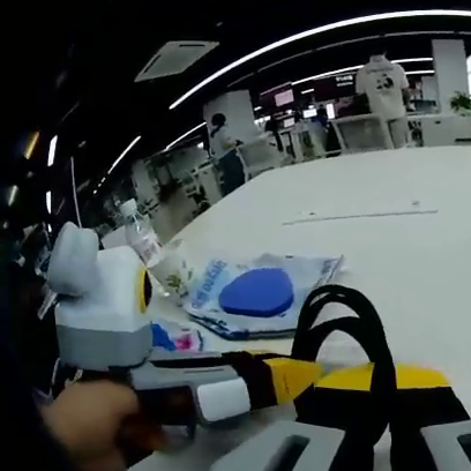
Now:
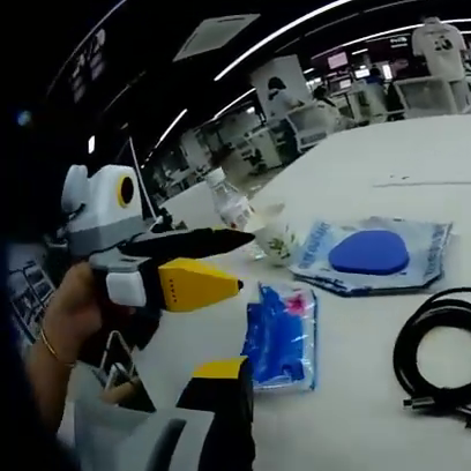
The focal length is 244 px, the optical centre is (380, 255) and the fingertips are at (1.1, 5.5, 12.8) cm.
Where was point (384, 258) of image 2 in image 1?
[268, 298]
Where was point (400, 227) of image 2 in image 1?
[290, 265]
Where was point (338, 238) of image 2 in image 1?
[231, 277]
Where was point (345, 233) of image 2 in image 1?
[238, 272]
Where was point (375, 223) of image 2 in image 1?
[268, 261]
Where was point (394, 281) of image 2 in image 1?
[272, 323]
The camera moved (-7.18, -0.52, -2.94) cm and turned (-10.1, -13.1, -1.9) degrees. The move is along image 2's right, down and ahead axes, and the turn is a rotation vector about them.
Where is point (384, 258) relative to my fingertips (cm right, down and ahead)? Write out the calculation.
Match in image 1: (268, 298)
Lens distortion: too large to triangulate
Depth: about 30.6 cm
Right of the camera = (x - centre x) * depth / focal length = (384 - 380) * 30.6 / 244 = 0.5 cm
Down from the camera = (y - centre y) * depth / focal length = (258 - 255) * 30.6 / 244 = 0.4 cm
From the fingertips = (right, down, depth) - fingertips = (0.5, 0.4, 30.6) - (1.1, 5.5, 12.8) = (-0.6, -5.1, 17.8) cm
Between the fingers? no
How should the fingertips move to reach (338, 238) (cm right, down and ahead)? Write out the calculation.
Match in image 1: (231, 277)
Lens distortion: too large to triangulate
Depth: about 36.2 cm
Right of the camera = (x - centre x) * depth / focal length = (338 - 380) * 36.2 / 244 = -6.2 cm
Down from the camera = (y - centre y) * depth / focal length = (238 - 255) * 36.2 / 244 = -2.5 cm
From the fingertips = (right, down, depth) - fingertips = (-6.2, -2.5, 36.2) - (1.1, 5.5, 12.8) = (-7.3, -8.0, 23.4) cm
Between the fingers? no
